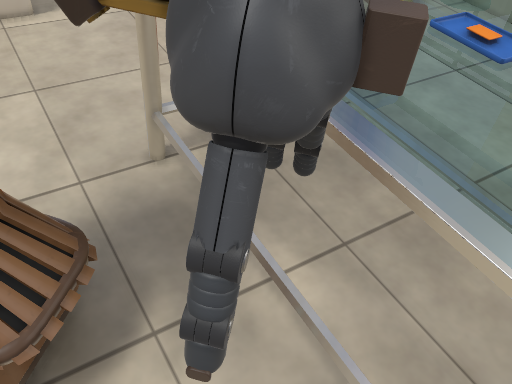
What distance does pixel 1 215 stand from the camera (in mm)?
867

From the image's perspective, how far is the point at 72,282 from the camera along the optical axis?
0.885 metres

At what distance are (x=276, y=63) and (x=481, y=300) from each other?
1314 millimetres

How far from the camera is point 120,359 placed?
3.464 feet

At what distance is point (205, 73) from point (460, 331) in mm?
1232

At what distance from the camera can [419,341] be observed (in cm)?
115.2

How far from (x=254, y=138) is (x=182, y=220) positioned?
4.077ft

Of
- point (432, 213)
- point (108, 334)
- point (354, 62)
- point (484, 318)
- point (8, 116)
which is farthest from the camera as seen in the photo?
point (8, 116)

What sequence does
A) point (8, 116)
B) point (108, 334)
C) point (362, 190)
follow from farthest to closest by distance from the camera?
1. point (8, 116)
2. point (362, 190)
3. point (108, 334)

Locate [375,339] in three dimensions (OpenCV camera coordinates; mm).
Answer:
(298, 368, 1146)

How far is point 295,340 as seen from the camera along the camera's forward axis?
44.33 inches

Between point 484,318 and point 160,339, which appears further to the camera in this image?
point 484,318

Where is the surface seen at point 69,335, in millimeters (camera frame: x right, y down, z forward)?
(-441, 340, 1088)

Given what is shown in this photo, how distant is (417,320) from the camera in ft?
3.922

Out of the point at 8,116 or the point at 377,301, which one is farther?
the point at 8,116

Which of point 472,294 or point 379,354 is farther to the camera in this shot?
point 472,294

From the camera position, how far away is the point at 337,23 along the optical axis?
154 millimetres

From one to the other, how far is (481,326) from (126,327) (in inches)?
35.66

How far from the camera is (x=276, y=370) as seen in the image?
1.067 meters

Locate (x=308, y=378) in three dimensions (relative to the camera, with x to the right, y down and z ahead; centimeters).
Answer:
(12.1, 43.0, 105.9)

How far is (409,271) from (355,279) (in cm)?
16.6

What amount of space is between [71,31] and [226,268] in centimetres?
234.2

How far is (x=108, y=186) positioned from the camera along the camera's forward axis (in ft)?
4.790
